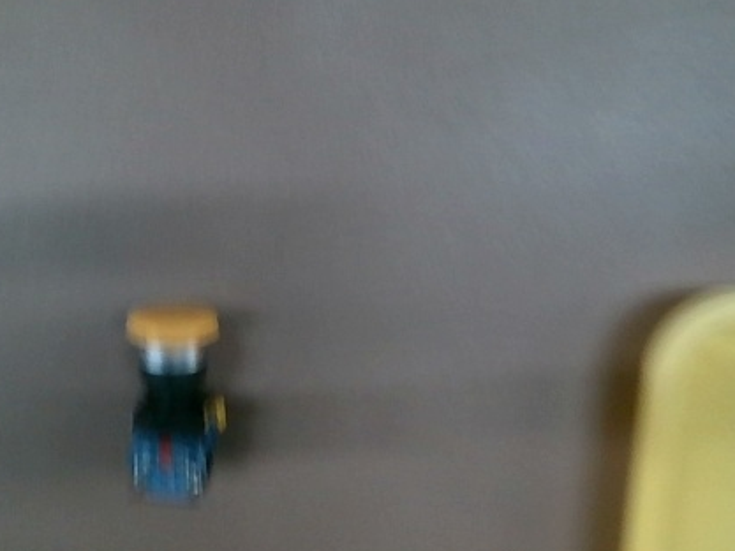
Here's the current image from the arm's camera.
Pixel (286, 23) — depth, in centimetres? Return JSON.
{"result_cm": 28.8}

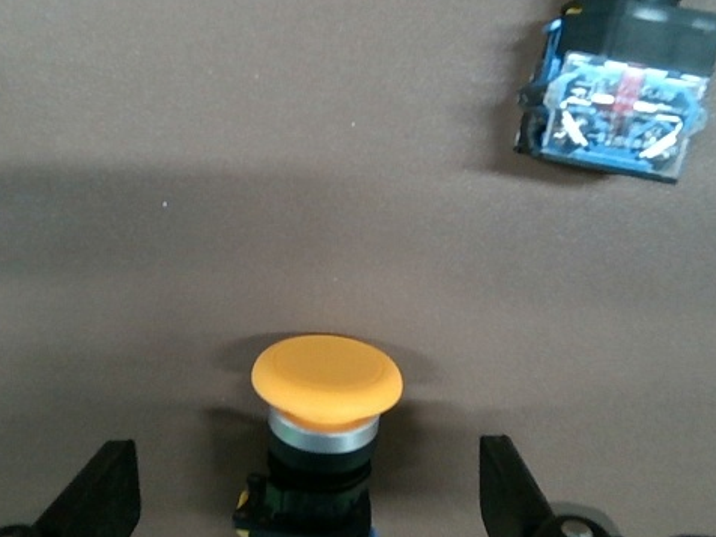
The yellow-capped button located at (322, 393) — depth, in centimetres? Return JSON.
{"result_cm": 14.3}

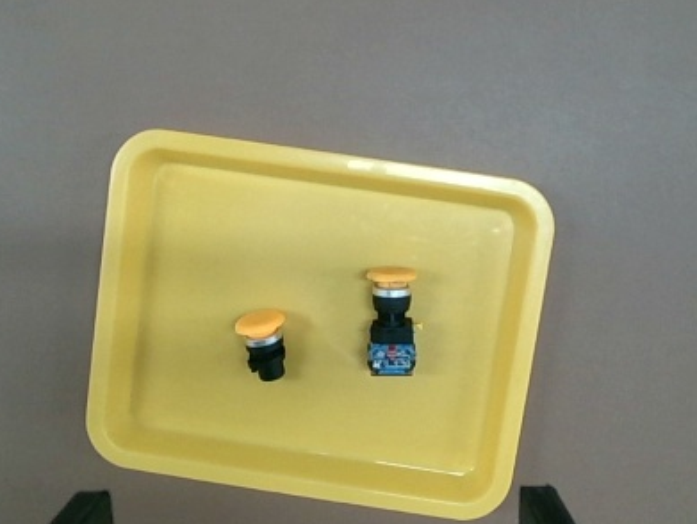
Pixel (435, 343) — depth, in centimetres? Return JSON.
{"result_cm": 54.4}

